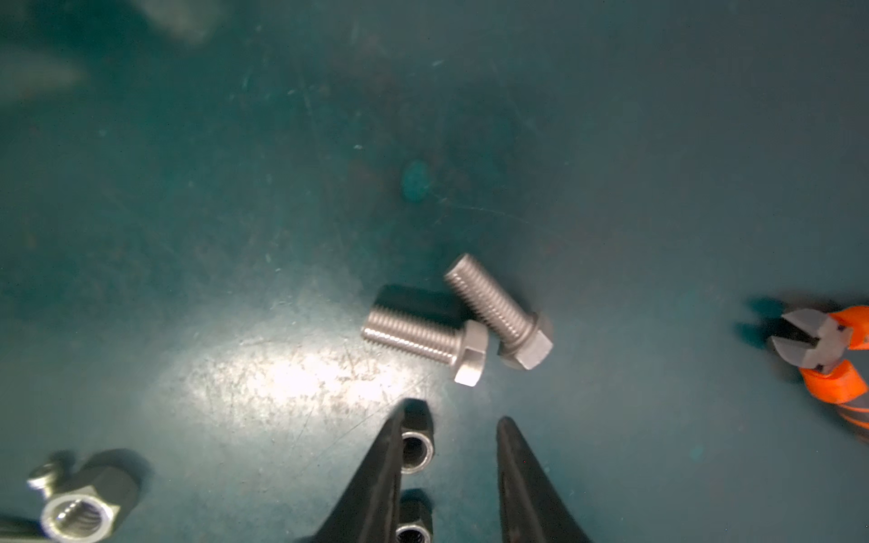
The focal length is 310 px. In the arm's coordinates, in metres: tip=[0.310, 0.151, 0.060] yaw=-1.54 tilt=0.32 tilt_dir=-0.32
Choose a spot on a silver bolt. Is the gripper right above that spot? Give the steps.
Silver bolt: at (417, 336)
Going straight down, the gripper lands at: (432, 357)
Offset right in the image ≈ -0.006 m
Offset up in the image ≈ 0.017 m
Image right, in the arm's axes = (cos(yaw), sin(yaw)) = (cos(-1.54), sin(-1.54)) = (0.031, -1.000)
Image up, in the arm's axes = (-sin(yaw), cos(yaw)) = (1.000, 0.031)
Move = offset right × image right + offset up × image up = -0.006 × (0.031, -1.000) + 0.017 × (1.000, 0.031) = (0.017, 0.007) m
Target = tip + move = (0.310, 0.151) + (0.017, 0.007) = (0.327, 0.158) m
Length of the move = √(0.017² + 0.007²) = 0.018 m
Lined up (within 0.02 m)? 0.018 < 0.02, so yes
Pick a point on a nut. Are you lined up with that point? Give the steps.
Nut: at (86, 510)
Going straight down, the gripper lands at: (432, 357)
Offset right in the image ≈ -0.141 m
Offset up in the image ≈ -0.047 m
Image right, in the arm's axes = (cos(yaw), sin(yaw)) = (cos(-1.54), sin(-1.54)) = (0.031, -1.000)
Image up, in the arm's axes = (-sin(yaw), cos(yaw)) = (1.000, 0.031)
Move = offset right × image right + offset up × image up = -0.141 × (0.031, -1.000) + (-0.047) × (1.000, 0.031) = (-0.051, 0.140) m
Target = tip + move = (0.310, 0.151) + (-0.051, 0.140) = (0.259, 0.291) m
Length of the move = √((-0.051)² + 0.140²) = 0.149 m
Lined up (within 0.02 m)? 0.149 ≥ 0.02, so no
